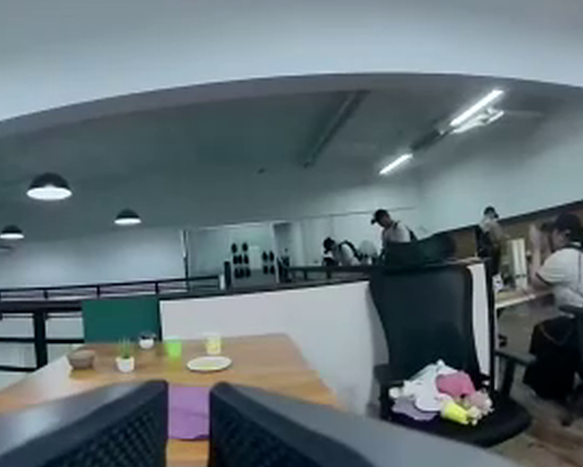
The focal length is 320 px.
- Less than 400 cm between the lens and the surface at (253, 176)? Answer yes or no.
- No
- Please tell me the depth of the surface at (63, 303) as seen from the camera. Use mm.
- 1471 mm
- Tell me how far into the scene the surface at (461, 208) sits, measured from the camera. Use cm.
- 580.1 cm
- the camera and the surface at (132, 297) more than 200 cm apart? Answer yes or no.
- No
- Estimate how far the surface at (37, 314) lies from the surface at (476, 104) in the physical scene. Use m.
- 5.504 m
